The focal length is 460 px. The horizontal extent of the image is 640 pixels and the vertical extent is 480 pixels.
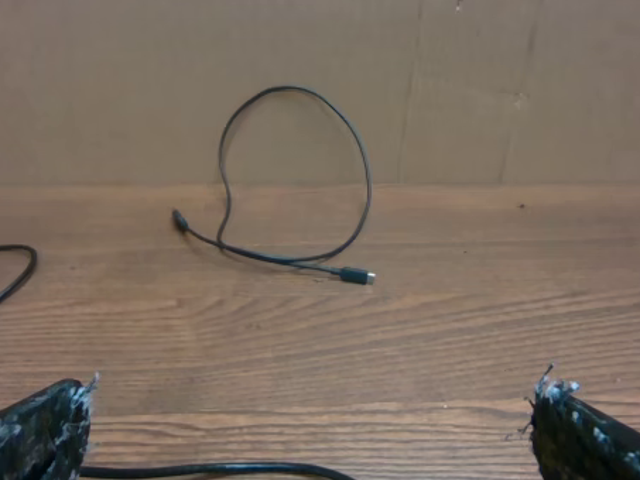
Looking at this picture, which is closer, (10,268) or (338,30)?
(10,268)

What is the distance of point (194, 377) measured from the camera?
0.321m

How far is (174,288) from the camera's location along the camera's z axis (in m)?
0.412

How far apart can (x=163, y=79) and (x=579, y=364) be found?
0.523 meters

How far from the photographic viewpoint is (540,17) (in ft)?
1.797

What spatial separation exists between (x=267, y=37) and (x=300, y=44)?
39mm

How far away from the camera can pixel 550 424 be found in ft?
0.294

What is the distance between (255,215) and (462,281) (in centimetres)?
24.5

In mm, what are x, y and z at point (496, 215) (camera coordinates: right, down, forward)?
(215, -30, 559)

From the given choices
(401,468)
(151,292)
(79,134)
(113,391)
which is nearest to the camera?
(401,468)

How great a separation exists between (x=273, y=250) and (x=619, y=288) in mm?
334

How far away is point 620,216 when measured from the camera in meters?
0.564

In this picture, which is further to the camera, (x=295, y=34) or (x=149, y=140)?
(x=149, y=140)

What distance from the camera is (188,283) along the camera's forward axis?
41.9 centimetres

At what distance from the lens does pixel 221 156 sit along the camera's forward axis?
23.65 inches

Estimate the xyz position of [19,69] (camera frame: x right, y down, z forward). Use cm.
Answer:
(-35.3, -20.0, 53.5)

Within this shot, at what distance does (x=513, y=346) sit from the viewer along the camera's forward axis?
1.173 ft

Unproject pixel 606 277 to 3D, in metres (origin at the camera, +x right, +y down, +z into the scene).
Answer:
(0.279, 0.037, 0.445)

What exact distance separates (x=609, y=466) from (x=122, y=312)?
1.228ft

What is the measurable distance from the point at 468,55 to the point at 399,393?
0.434 meters

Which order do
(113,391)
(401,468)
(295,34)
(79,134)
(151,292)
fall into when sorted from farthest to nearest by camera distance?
1. (79,134)
2. (295,34)
3. (151,292)
4. (113,391)
5. (401,468)

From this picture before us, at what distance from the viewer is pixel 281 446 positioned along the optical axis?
0.905 feet

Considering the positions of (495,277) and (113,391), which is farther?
(495,277)
